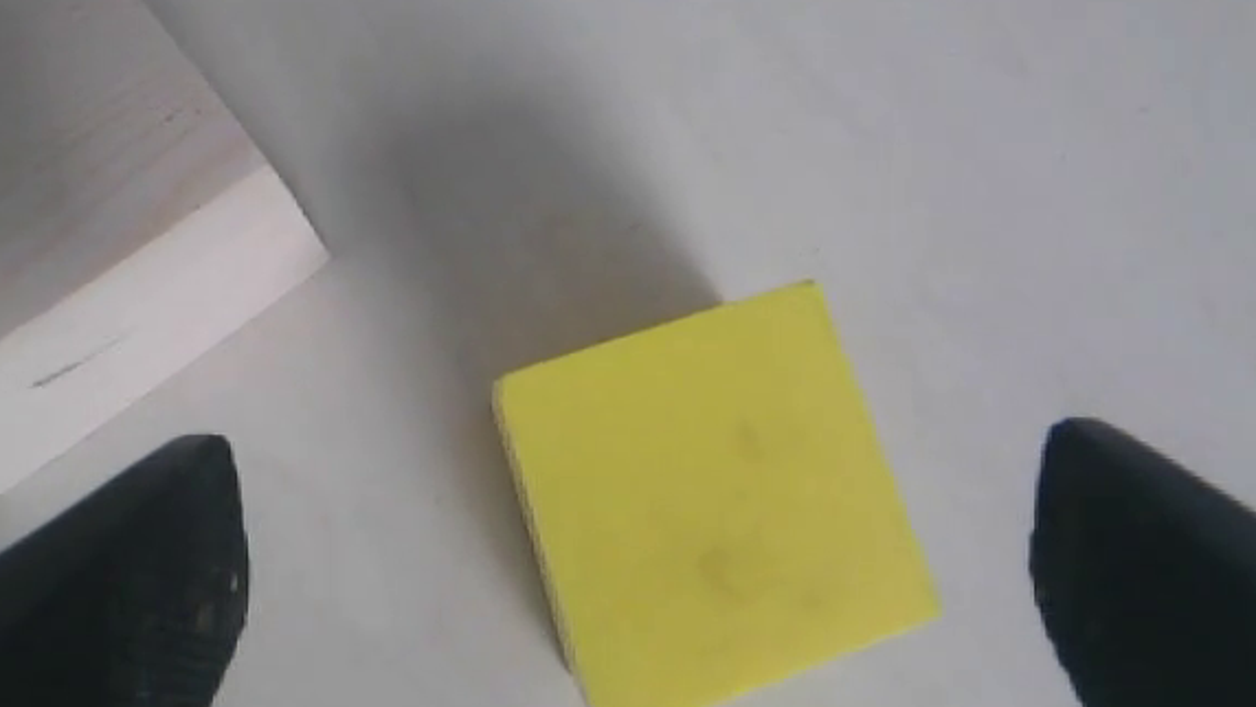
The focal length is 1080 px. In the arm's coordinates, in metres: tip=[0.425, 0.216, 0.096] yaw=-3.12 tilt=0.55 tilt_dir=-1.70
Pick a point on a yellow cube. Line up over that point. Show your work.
Yellow cube: pixel (725, 543)
Spot straight below the gripper: (594, 476)
Offset right in the image ~ 0.022 m
Offset up in the image ~ -0.010 m
Image right, in the arm's axes = (cos(yaw), sin(yaw)) = (cos(-3.12), sin(-3.12)) = (-1.000, -0.022)
Image up, in the arm's axes = (-sin(yaw), cos(yaw)) = (0.022, -1.000)
Move = offset right * image right + offset up * image up = 0.022 * (-1.000, -0.022) + (-0.010) * (0.022, -1.000) = (-0.022, 0.010) m
Goal = tip + move = (0.425, 0.216) + (-0.022, 0.010) = (0.403, 0.226) m
Length of the move = sqrt((-0.022)**2 + 0.010**2) = 0.024 m
Lined up before moving (within 0.02 m)? 0.024 >= 0.02, so no
